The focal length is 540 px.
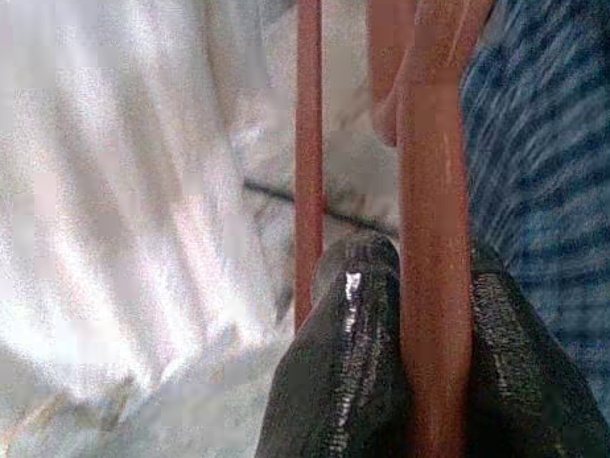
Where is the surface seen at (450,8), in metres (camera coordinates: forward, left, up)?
(0.062, -0.017, 0.026)

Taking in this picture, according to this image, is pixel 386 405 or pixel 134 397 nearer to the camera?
pixel 386 405

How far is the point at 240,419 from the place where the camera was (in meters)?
0.799

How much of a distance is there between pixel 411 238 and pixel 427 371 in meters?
0.016

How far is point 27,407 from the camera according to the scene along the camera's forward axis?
2.513 feet

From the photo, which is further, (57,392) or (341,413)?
(57,392)

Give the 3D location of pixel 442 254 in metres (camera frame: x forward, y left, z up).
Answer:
(0.062, -0.016, -0.003)

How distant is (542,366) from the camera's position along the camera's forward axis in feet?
0.192

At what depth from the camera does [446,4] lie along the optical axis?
0.062 metres

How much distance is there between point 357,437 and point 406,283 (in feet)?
0.061

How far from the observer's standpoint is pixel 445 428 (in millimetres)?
60

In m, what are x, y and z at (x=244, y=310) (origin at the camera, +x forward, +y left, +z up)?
(0.834, 0.091, -0.128)

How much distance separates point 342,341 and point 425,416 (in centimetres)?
1.3

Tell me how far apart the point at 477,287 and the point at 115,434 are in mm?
815

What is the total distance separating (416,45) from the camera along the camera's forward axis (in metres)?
0.066

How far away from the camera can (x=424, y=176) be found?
6.4 centimetres

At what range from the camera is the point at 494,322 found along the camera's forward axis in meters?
0.063

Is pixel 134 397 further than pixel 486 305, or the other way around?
pixel 134 397

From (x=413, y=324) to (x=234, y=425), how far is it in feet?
2.604

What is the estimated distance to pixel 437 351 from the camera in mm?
61

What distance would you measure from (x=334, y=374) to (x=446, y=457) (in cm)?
1.6
